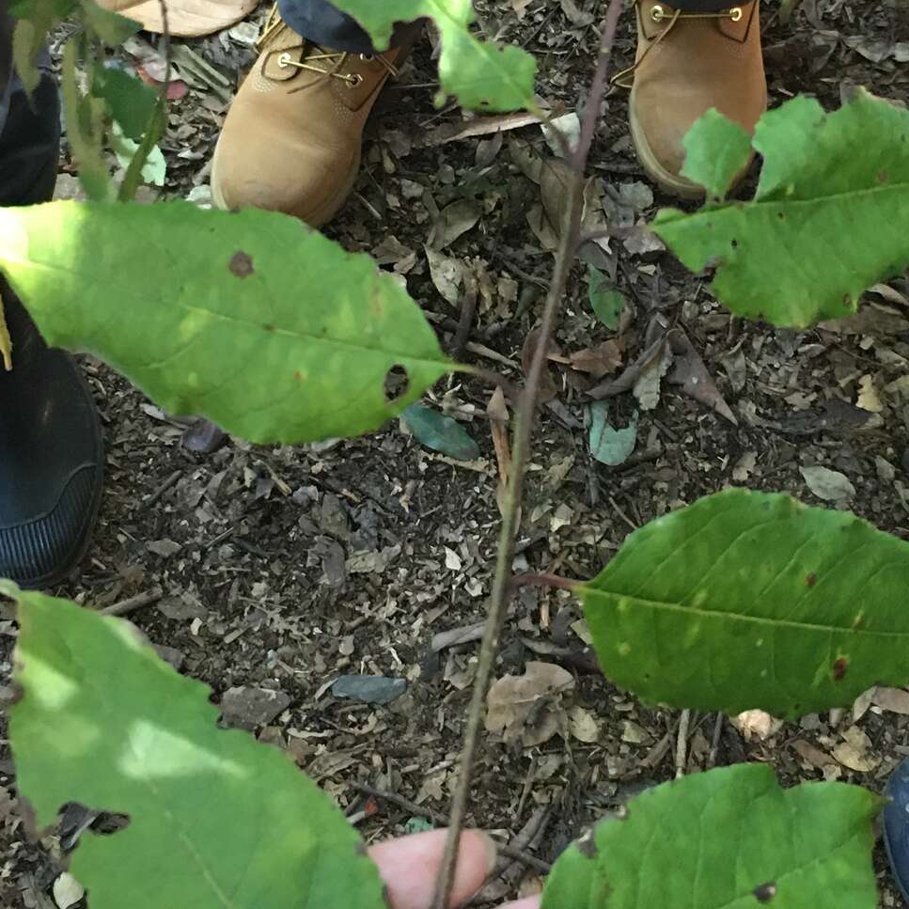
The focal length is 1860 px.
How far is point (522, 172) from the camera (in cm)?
126.8
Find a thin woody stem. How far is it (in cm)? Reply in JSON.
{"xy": [535, 354], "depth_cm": 63.4}
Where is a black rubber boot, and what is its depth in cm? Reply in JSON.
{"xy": [11, 439], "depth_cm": 109.5}
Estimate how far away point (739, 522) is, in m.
0.604
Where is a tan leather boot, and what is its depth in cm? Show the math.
Location: (298, 127)
Opposite edges: (254, 208), (336, 51)
Span in pixels = sqrt((336 - 254)^2 + (208 - 51)^2) = 177 px
Actual span ≈ 11.5 cm
Depth = focal length * actual span / span in pixels = 1860 * 11.5 / 177 = 120.8 cm
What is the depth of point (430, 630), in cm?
112.8
